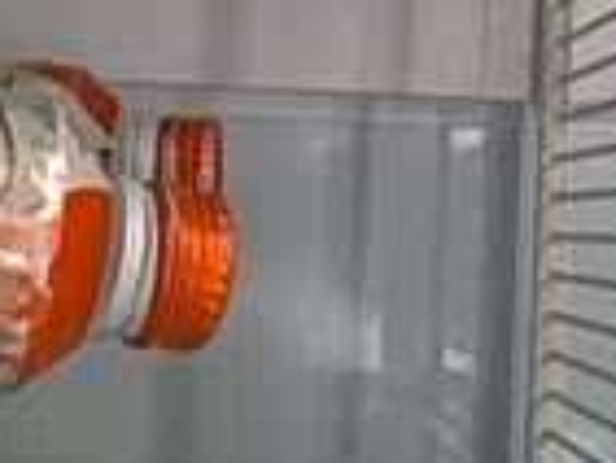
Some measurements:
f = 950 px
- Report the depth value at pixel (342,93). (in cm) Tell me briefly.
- 42.7 cm.
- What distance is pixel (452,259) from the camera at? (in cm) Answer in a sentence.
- Its depth is about 44.7 cm.
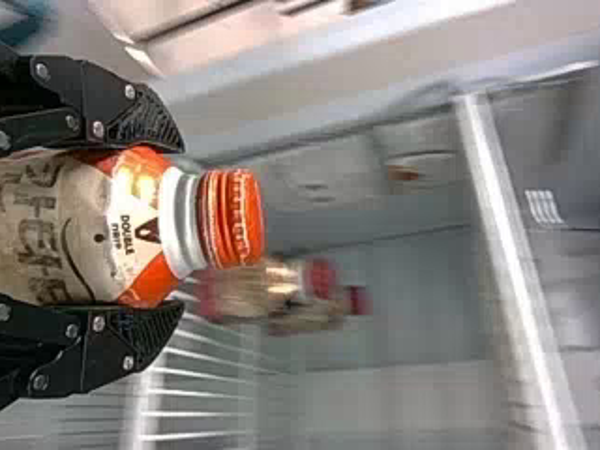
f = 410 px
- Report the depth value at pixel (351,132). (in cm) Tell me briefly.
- 40.2 cm.
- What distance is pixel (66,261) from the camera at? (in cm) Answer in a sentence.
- Its depth is about 14.1 cm.
